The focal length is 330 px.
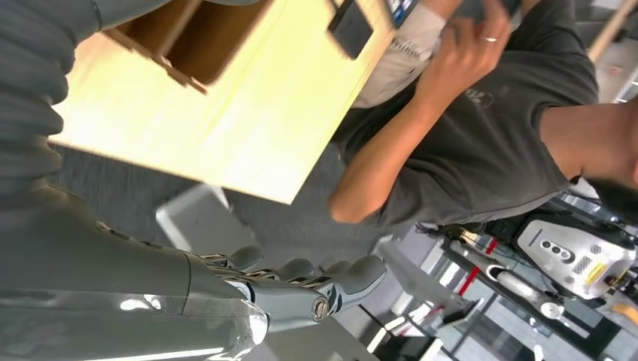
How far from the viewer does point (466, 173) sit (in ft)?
1.45

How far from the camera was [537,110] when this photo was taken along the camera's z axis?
17.14 inches

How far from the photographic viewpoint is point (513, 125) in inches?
17.17

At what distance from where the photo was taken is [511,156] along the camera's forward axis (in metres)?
0.43

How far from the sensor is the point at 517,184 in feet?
1.43

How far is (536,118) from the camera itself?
0.43m

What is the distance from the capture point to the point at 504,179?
1.426 feet

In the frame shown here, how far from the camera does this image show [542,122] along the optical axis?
433 millimetres

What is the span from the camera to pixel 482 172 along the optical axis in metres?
0.44
